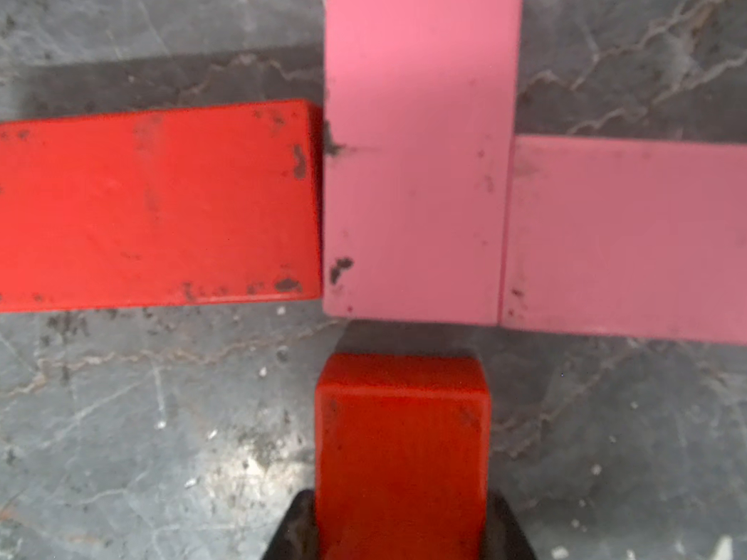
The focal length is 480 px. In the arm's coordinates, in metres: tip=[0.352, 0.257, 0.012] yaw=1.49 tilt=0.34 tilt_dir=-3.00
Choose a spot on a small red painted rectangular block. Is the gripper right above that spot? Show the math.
Small red painted rectangular block: pixel (398, 462)
Where the gripper would land: (405, 514)
Gap right in the image ≈ 0.000 m
Gap up in the image ≈ 0.018 m
Image right, in the arm's axes = (cos(yaw), sin(yaw)) = (cos(1.49), sin(1.49)) = (0.081, 0.997)
Image up, in the arm's axes = (-sin(yaw), cos(yaw)) = (-0.997, 0.081)
Move = gap right · image right + gap up · image up = 0.000 · (0.081, 0.997) + 0.018 · (-0.997, 0.081) = (-0.018, 0.001) m
New position = tip + move = (0.352, 0.257) + (-0.018, 0.001) = (0.334, 0.258) m
Length of the move = √((-0.018)² + 0.001²) = 0.018 m
Lined up (within 0.02 m)? 0.018 < 0.02, so yes
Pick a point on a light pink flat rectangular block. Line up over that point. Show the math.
Light pink flat rectangular block: pixel (420, 109)
Where the gripper would land: (405, 514)
Gap right in the image ≈ 0.002 m
Gap up in the image ≈ 0.071 m
Image right, in the arm's axes = (cos(yaw), sin(yaw)) = (cos(1.49), sin(1.49)) = (0.081, 0.997)
Image up, in the arm's axes = (-sin(yaw), cos(yaw)) = (-0.997, 0.081)
Move = gap right · image right + gap up · image up = 0.002 · (0.081, 0.997) + 0.071 · (-0.997, 0.081) = (-0.071, 0.008) m
New position = tip + move = (0.352, 0.257) + (-0.071, 0.008) = (0.281, 0.265) m
Length of the move = √((-0.071)² + 0.008²) = 0.071 m
Lined up before moving (within 0.02 m)? 0.071 ≥ 0.02, so no
